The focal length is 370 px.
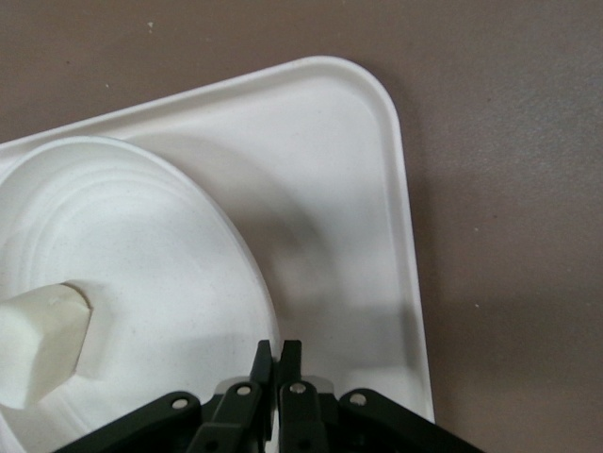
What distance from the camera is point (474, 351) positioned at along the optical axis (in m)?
0.153

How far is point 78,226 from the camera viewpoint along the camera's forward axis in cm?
20.2

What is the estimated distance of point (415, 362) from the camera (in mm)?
158

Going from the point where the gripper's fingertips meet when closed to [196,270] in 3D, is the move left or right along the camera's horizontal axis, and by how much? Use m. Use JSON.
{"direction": "left", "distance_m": 0.044}

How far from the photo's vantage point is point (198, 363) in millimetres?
193

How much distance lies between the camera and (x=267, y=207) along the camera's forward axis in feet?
0.559

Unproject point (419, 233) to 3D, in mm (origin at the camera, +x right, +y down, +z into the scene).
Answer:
(49, 2, 155)

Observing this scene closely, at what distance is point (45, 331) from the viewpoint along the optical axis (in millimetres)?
185

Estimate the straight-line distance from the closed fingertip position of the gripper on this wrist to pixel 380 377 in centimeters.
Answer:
4.6

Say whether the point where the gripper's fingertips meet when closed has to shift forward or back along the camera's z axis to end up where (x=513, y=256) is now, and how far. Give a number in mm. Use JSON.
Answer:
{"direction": "back", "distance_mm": 19}

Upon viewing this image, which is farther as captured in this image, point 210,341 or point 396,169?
point 210,341

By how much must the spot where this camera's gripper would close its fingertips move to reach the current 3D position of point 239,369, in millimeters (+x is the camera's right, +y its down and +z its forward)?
(-21, 11, 18)

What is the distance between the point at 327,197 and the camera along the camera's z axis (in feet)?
0.528

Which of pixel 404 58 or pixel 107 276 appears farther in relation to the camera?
pixel 107 276

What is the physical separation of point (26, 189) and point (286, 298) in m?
0.152

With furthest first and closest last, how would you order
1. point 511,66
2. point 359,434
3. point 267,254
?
point 267,254 > point 511,66 > point 359,434

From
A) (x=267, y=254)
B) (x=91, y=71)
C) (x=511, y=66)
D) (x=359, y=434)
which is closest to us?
(x=359, y=434)

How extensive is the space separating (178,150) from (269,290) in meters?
0.083

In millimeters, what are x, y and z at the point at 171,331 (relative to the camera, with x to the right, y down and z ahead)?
(-71, 56, 196)

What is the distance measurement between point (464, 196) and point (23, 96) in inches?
9.82

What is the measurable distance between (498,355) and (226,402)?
11.2 centimetres

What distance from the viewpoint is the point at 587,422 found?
144mm

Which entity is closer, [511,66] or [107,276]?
[511,66]

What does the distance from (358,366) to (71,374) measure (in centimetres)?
17.6

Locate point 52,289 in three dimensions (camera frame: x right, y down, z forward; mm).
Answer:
(-141, 34, 202)

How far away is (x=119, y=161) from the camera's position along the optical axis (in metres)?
0.180

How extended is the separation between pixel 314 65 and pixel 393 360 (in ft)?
0.432
